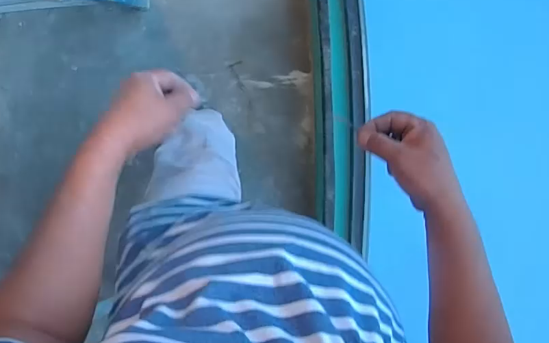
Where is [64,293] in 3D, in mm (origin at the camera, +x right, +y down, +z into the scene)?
(-184, 109, 328)

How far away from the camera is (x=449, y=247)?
40.1 centimetres

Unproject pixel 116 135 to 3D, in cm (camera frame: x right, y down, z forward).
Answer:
(-15.4, -3.7, 39.2)

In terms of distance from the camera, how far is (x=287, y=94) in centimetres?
134.6

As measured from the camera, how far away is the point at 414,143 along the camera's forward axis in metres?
0.42

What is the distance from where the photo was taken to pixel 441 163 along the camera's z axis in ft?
1.34

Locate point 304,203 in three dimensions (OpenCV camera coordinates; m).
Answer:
(0.096, 0.101, 1.327)

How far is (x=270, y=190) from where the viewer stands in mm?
1291

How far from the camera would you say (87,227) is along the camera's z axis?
37.4 cm

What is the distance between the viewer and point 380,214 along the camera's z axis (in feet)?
3.96

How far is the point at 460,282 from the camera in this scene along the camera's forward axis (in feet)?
1.28

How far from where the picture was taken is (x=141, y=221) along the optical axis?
560 mm
